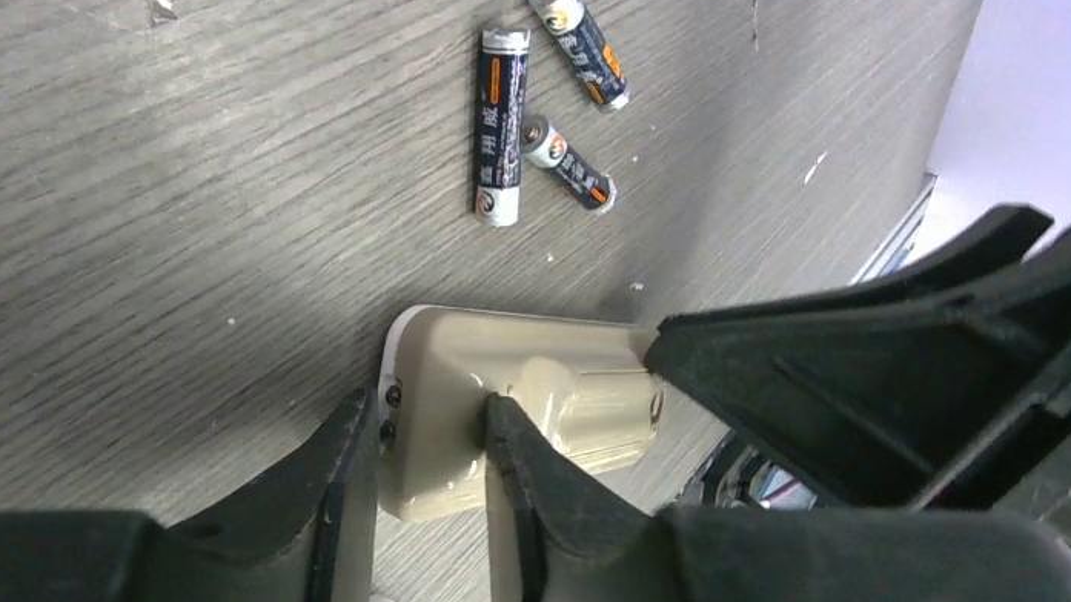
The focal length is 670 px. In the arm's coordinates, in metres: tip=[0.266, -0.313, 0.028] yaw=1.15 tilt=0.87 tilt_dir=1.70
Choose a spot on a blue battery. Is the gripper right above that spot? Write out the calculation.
Blue battery: pixel (560, 8)
Spot straight below the gripper: (425, 407)
Gap right in the image ~ 0.042 m
Gap up in the image ~ 0.081 m
Image right, in the arm's axes = (cos(yaw), sin(yaw)) = (cos(1.15), sin(1.15)) = (0.408, 0.913)
Image up, in the arm's axes = (-sin(yaw), cos(yaw)) = (-0.913, 0.408)
Move = gap right * image right + gap up * image up = 0.042 * (0.408, 0.913) + 0.081 * (-0.913, 0.408) = (-0.057, 0.071) m
Goal = tip + move = (0.266, -0.313) + (-0.057, 0.071) = (0.209, -0.242) m
Length of the move = sqrt((-0.057)**2 + 0.071**2) = 0.091 m
Lined up (within 0.02 m)? 0.091 >= 0.02, so no
